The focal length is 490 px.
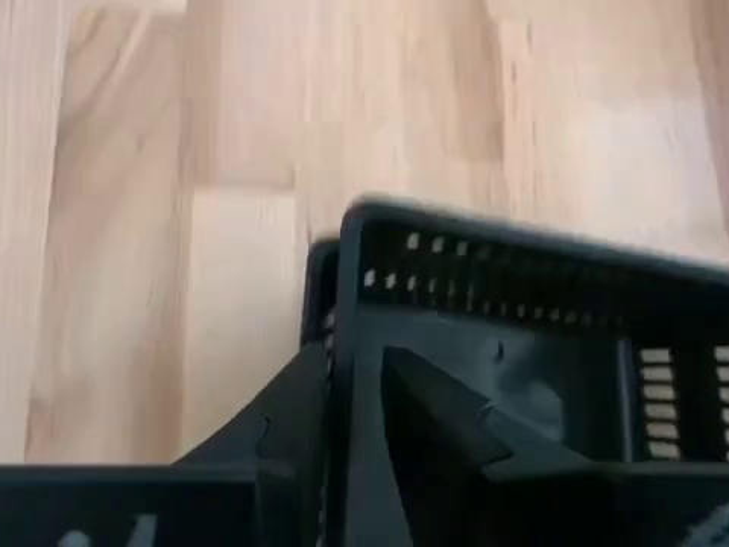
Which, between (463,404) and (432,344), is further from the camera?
(432,344)

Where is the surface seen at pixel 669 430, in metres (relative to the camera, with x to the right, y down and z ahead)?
(0.106, 0.055, 0.182)

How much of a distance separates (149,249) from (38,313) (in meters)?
0.042

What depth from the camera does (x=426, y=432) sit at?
0.078 metres

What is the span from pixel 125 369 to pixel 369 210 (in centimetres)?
10.2

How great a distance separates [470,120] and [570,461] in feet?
0.597

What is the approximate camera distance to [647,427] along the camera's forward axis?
0.615ft

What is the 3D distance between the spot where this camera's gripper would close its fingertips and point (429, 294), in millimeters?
58

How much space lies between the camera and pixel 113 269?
0.543 feet

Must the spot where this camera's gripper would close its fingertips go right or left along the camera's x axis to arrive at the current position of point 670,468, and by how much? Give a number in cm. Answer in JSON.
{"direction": "right", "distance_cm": 2.4}

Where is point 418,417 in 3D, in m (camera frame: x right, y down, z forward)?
(0.008, 0.023, 0.080)

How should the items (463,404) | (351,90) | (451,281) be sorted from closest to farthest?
(463,404) < (451,281) < (351,90)

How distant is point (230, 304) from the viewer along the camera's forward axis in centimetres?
17.4

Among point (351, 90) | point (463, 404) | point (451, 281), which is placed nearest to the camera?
point (463, 404)

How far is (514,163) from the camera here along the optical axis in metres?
0.221

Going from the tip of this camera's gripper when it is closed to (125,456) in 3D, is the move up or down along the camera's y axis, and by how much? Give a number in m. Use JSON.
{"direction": "down", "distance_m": 0.041}

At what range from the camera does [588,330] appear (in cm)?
18.7

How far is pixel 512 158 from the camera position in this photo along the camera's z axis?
22.1cm

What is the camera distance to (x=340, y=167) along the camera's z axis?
198 millimetres

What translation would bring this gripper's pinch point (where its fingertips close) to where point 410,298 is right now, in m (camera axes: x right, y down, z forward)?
(0.015, -0.011, 0.054)

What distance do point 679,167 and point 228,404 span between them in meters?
0.230

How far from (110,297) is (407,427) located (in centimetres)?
12.4

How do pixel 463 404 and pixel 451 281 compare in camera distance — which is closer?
pixel 463 404

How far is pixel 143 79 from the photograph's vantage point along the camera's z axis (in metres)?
0.184

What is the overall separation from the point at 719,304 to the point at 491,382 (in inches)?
2.92

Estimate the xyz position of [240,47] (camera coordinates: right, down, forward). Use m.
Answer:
(-0.051, -0.093, 0.198)

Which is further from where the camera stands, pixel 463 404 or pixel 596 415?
pixel 596 415
